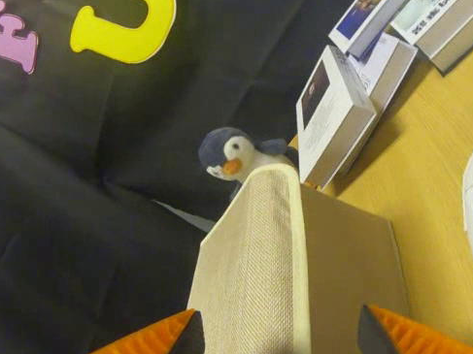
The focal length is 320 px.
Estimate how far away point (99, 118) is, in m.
0.892
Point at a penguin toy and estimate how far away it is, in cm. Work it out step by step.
Location: (233, 155)
Edge pixels: (206, 171), (278, 138)
Size in pixels = √((278 − 206)² + (171 − 138)²) = 79 px
Actual size ≈ 14.7 cm
Distance = focal length × actual size / size in pixels = 320 × 14.7 / 79 = 59.5 cm
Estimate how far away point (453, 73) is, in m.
0.337
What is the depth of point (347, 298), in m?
0.219
